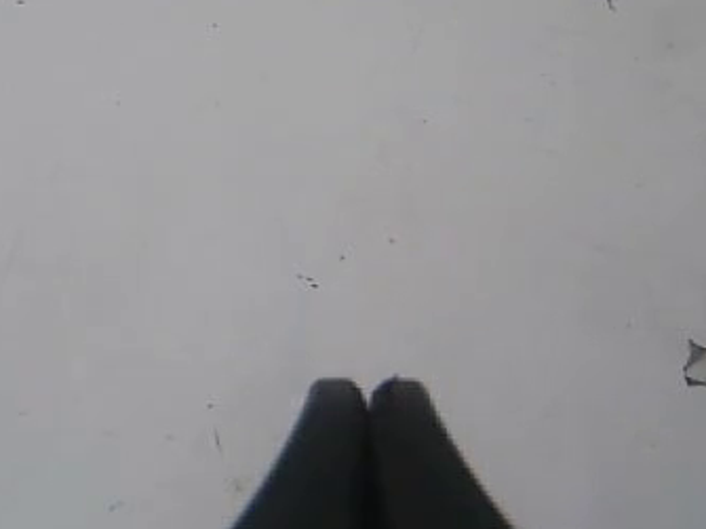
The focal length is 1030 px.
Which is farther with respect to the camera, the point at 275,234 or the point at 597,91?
the point at 597,91

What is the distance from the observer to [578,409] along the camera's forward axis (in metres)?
0.341

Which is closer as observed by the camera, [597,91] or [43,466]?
[43,466]

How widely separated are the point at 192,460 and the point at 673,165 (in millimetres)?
222

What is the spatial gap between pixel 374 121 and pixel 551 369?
0.443 ft

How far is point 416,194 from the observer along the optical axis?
401 mm

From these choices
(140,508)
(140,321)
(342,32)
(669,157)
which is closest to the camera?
(140,508)

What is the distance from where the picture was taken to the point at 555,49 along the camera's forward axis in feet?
1.516

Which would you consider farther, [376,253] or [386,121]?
[386,121]

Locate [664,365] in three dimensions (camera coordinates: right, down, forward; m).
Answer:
(0.105, 0.034, 0.353)

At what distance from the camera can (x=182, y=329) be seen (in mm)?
357

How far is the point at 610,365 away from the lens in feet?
1.157

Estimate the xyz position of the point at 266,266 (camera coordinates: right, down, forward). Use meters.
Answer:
(-0.031, 0.001, 0.376)

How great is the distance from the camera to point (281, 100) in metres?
0.435

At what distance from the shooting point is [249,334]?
0.357 meters

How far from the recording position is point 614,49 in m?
0.463

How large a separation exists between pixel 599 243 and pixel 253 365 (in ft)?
0.450

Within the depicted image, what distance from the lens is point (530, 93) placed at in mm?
441

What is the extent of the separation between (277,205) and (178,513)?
0.126 meters

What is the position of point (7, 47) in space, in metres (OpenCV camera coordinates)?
(-0.152, -0.096, 0.453)

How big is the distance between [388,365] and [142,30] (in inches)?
8.27

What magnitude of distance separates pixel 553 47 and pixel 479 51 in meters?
0.034

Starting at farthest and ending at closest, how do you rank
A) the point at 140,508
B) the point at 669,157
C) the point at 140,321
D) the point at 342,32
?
the point at 342,32, the point at 669,157, the point at 140,321, the point at 140,508
